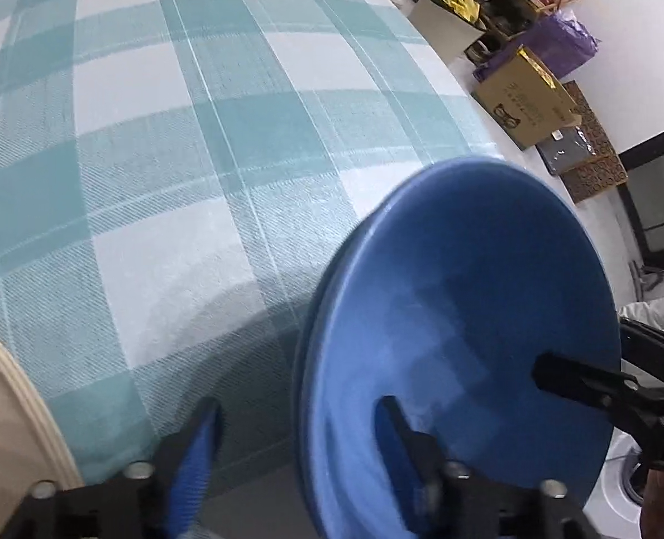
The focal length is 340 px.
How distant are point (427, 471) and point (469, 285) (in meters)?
0.11

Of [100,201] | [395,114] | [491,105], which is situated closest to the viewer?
[100,201]

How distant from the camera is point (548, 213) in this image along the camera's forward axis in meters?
0.13

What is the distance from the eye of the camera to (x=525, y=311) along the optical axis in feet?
0.53

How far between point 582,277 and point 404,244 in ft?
0.32

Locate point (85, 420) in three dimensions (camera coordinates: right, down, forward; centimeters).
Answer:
(-11.8, 6.9, 12.1)

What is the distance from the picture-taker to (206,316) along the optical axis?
0.16 meters

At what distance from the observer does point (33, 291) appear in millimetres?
126

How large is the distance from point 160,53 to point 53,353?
0.21 meters

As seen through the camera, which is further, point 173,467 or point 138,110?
point 138,110

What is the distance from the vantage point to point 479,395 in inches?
6.45

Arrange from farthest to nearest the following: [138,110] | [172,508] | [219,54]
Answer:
[219,54] → [138,110] → [172,508]

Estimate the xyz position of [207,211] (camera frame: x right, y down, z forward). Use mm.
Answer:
(-66, -33, 175)

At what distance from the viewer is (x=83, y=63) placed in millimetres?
165

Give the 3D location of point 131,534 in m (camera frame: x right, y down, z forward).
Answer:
(-0.041, 0.053, 0.045)

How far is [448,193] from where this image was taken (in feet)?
0.40

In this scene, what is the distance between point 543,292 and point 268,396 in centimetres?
15.3

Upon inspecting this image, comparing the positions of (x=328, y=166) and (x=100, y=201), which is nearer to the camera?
(x=100, y=201)

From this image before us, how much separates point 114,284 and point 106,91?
0.14 meters

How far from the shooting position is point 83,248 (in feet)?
0.47

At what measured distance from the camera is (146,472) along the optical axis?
0.220 feet

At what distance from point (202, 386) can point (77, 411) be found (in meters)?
0.07

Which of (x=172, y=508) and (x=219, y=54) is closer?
(x=172, y=508)
